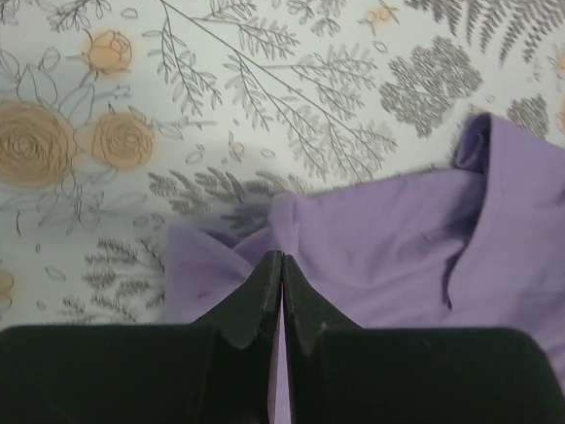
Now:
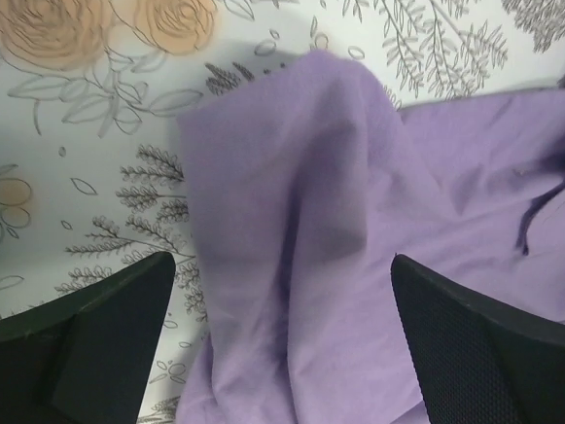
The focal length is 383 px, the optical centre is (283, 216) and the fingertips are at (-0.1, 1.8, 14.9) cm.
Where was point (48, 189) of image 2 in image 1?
[26, 277]
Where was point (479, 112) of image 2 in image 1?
[381, 192]
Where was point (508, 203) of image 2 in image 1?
[418, 267]
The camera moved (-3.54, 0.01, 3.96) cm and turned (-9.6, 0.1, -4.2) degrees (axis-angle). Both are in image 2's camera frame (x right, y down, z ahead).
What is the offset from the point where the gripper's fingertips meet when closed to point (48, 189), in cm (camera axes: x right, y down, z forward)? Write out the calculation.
In image 1: (26, 277)
Lens distortion: small, but the point shifts too little to triangulate reliably
Depth by eye ≈ 14.2 cm
Right of the camera = (x − centre x) × depth / focal length = (48 − 283) × 14.2 / 383 = -8.7 cm
Down from the camera = (y − centre y) × depth / focal length = (189 − 216) × 14.2 / 383 = -1.0 cm
From the fingertips = (right, down, depth) − fingertips = (-8.7, -1.0, 14.2) − (-0.1, 1.8, 14.9) = (-8.6, -2.8, -0.7) cm
Between the fingers? no
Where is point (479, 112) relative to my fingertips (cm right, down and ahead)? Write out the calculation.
In image 1: (381, 192)
Lens distortion: small
Corrected for the turn = (381, 192) rotated by (9.6, -0.1, 4.2) degrees = (386, 134)
Parallax in x = 386 − 479 = -93 px
Pixels from centre = 386 − 283 = 103 px
Depth = (focal length × move right − pixels from centre × move ahead) / parallax = (383 × (-3.54) − 103 × 3.96) / (-93) = (-1355.82 − 407.88) / (-93) = -1763.7 / (-93) = 19.0 cm
Right of the camera ≈ 9.9 cm
Down from the camera ≈ -5.2 cm
From the fingertips = (right, down, depth) − fingertips = (9.9, -5.2, 19.0) − (-0.1, 1.8, 14.9) = (10.0, -7.0, 4.1) cm
Between the fingers? no
